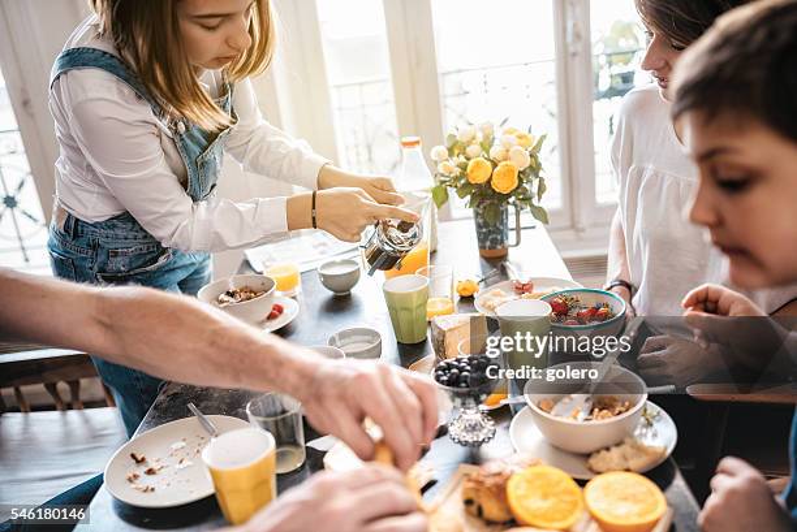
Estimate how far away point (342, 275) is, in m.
1.727
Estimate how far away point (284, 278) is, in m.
1.768
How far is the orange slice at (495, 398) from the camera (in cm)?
116.2
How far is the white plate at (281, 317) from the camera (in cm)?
161.4
